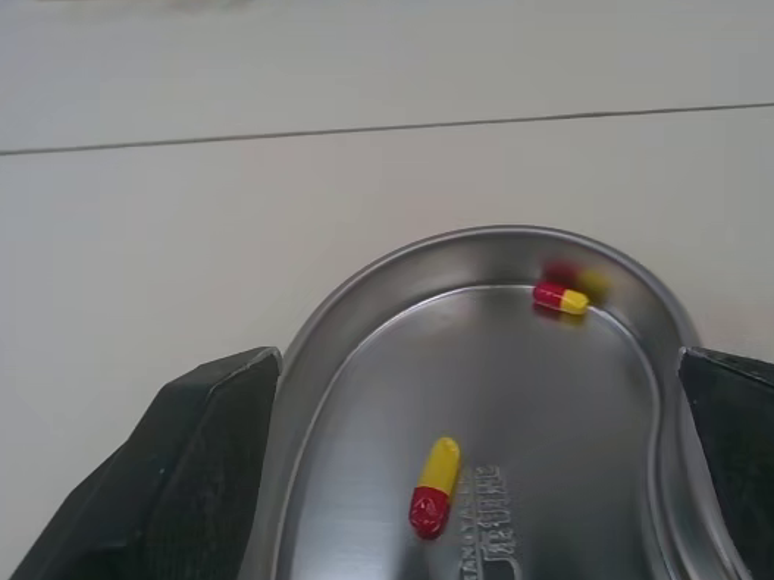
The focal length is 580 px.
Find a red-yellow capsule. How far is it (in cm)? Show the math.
Position in the image: (433, 491)
Edge pixels: (422, 538), (447, 438)
Span in pixels = √((447 − 422)² + (538 − 438)²) = 103 px
True span ≈ 2.7 cm
Distance from the camera = focal length × true span / span in pixels = 580 × 2.7 / 103 = 15.2 cm
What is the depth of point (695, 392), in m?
0.10
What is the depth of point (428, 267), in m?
0.19
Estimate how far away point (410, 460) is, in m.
0.16
